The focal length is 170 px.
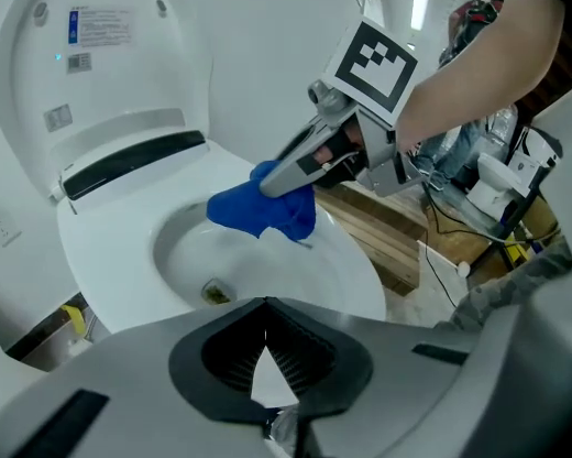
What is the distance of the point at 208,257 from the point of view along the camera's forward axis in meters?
0.423

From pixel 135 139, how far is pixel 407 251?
112.4cm

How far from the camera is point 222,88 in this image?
46.7 centimetres

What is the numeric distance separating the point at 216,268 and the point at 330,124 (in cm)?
44.4

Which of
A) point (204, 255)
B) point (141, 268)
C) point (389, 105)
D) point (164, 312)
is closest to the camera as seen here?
point (389, 105)

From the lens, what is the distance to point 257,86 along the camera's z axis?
23.46 inches

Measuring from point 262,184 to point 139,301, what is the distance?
194 millimetres

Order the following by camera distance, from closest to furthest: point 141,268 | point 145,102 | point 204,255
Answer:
point 141,268 < point 145,102 < point 204,255

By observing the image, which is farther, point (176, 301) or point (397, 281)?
point (397, 281)

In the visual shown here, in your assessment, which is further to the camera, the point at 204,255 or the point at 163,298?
the point at 204,255

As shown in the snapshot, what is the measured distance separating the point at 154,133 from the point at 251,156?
611 millimetres

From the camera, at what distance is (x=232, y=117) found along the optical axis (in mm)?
585

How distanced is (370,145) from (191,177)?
1.031 ft

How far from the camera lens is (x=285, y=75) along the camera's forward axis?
62.5 centimetres

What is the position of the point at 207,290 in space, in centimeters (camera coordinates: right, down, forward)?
(-22.1, 18.0, 43.5)

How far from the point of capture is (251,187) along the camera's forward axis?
0.621ft

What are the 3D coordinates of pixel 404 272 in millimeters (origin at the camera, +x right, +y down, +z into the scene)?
(540, 203, 686)

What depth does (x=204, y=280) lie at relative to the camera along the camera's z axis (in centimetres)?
42.4

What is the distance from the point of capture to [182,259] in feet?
1.207

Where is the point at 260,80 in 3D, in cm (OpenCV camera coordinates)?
(-10.1, -67.6, 58.8)

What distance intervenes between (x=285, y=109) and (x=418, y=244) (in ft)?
3.446

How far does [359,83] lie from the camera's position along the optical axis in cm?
9.0

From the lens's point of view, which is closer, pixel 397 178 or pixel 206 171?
pixel 397 178
